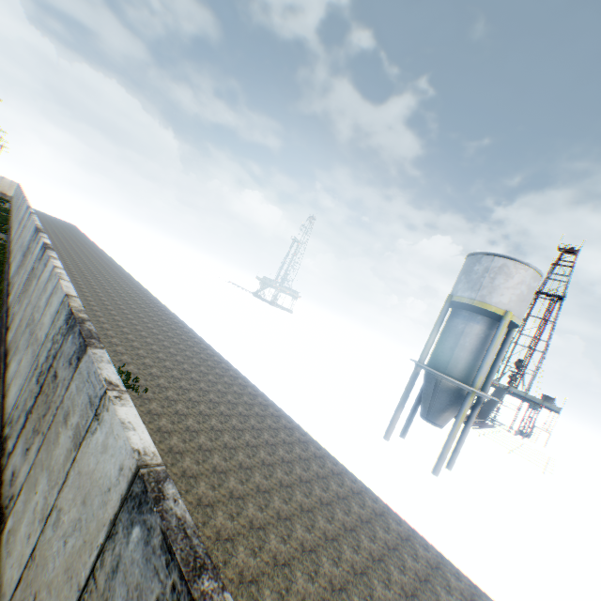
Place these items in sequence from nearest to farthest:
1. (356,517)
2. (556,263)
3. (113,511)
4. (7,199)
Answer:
(113,511)
(356,517)
(7,199)
(556,263)

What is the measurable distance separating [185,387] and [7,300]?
758 cm

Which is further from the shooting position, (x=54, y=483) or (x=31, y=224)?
(x=31, y=224)

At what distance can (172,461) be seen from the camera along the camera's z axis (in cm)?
840

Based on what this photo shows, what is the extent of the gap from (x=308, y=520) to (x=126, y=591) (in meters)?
7.84

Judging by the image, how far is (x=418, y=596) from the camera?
7.61 metres

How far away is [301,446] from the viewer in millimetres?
12711

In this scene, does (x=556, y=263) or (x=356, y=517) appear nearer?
(x=356, y=517)

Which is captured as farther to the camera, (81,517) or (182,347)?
(182,347)

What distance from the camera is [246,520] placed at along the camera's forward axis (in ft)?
24.7

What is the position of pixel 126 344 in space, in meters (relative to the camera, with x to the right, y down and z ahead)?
(-8.69, 2.18, 14.99)

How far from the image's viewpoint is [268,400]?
52.9 feet

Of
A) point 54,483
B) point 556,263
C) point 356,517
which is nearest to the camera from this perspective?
point 54,483

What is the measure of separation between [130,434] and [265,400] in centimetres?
1378

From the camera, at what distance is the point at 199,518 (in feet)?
22.9

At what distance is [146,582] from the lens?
1.98 m

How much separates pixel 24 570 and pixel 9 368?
19.3 feet

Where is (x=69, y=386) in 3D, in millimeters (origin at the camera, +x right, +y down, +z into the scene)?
(-3141, 1171, 4094)

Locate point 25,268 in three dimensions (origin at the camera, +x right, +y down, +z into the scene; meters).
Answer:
(-10.27, -1.21, 11.23)

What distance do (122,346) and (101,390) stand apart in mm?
12953

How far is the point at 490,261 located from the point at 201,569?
1964 centimetres

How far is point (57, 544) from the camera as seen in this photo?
295 centimetres

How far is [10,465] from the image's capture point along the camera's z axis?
4805mm
